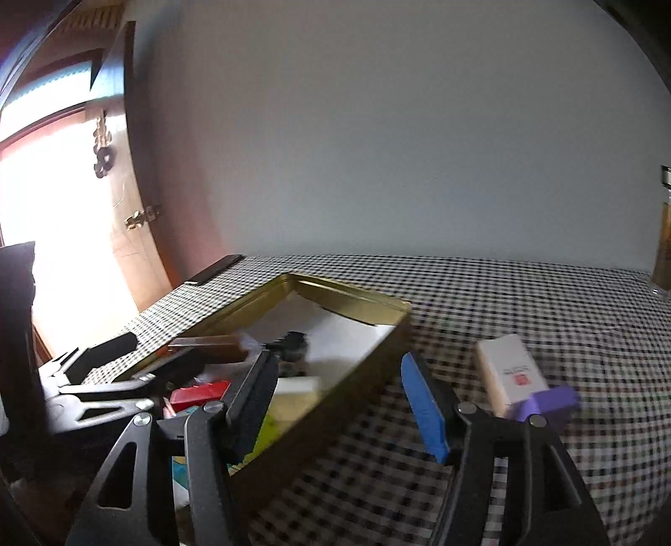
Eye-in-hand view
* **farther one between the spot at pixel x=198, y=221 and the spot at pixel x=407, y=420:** spot at pixel x=198, y=221
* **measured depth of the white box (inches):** 6.1
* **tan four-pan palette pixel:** Not in the image
